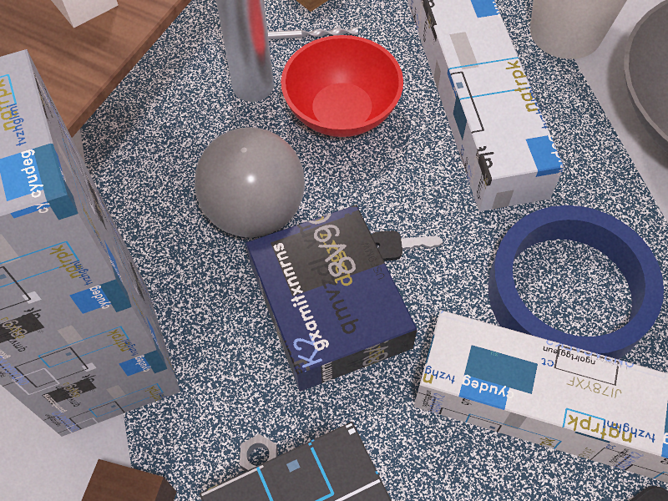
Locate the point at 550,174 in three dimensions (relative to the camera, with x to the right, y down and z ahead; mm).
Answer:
(133, -46, 475)

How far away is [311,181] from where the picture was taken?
0.511m

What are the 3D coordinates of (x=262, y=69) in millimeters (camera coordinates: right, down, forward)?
(-48, -122, 520)

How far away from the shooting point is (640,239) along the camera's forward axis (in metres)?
0.460

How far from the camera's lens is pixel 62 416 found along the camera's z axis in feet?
1.335

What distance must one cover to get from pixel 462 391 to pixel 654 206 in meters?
0.199

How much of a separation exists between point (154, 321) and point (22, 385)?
92 mm

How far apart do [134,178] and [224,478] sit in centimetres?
20.9

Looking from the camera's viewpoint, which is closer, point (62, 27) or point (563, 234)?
point (62, 27)

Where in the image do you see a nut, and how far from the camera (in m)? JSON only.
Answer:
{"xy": [252, 446], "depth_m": 0.419}

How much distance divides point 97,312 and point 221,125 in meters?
0.232

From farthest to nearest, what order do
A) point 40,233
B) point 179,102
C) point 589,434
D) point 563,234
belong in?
point 179,102, point 563,234, point 589,434, point 40,233

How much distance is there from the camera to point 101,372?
38.2cm

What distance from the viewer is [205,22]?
1.907ft

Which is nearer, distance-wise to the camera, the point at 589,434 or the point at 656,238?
the point at 589,434

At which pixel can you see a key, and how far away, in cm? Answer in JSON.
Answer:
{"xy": [397, 244], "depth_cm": 48.3}

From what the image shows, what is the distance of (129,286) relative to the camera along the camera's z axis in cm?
35.9

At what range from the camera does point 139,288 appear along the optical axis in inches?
16.36

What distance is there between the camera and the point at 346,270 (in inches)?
17.51
